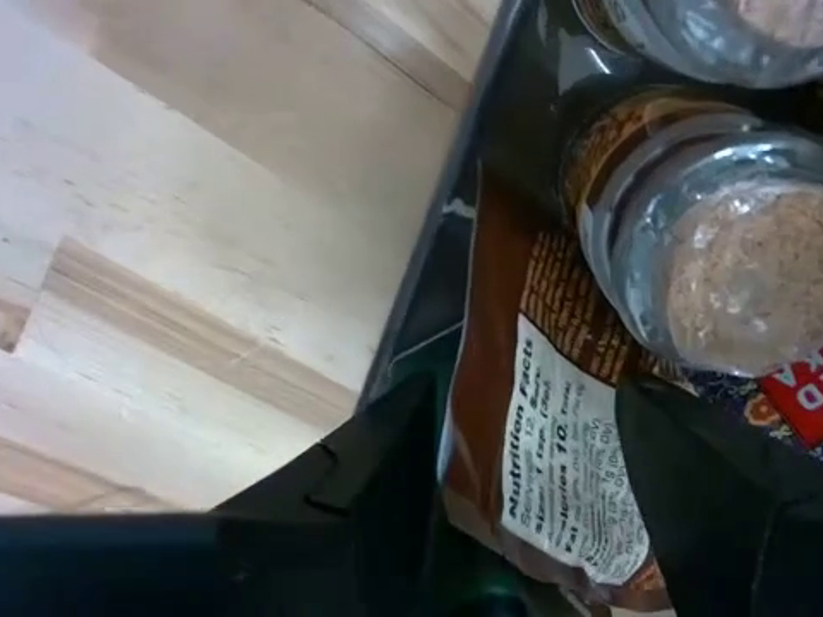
Relative to the spice jar seen at (731, 232), is the camera's pointing error a rightward one? Answer: no
Which border of the frame, right or left, lies furthest from the spice jar seen at (731, 232)? Answer: left
